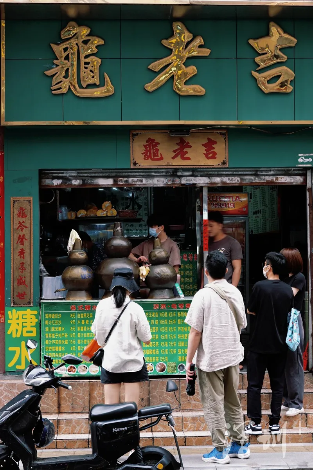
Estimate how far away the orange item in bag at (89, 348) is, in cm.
639.8
